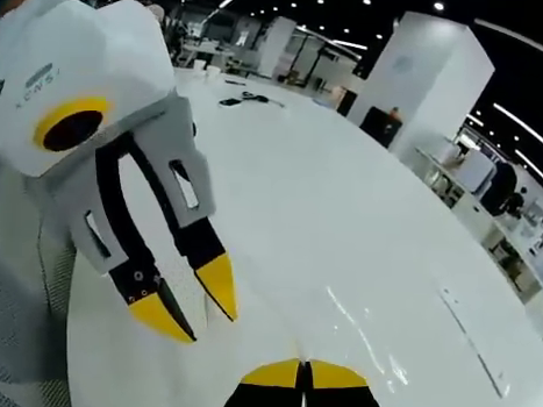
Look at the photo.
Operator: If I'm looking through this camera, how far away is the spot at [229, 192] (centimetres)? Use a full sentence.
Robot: In this image, the depth of the spot at [229, 192] is roughly 39.8 centimetres.
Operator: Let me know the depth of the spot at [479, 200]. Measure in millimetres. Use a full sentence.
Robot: Measured from the camera, the spot at [479, 200] is 1750 millimetres away.
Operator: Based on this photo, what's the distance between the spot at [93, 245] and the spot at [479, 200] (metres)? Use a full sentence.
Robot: In the real scene, the spot at [93, 245] and the spot at [479, 200] are separated by 2.667 metres, point to point.
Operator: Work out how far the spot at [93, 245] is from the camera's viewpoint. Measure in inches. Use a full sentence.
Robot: In this image, the depth of the spot at [93, 245] is roughly 4.3 inches.
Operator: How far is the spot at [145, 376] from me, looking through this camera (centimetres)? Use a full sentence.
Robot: The z-distance from the camera to the spot at [145, 376] is 14.8 centimetres.
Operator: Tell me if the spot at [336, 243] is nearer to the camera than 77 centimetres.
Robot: yes
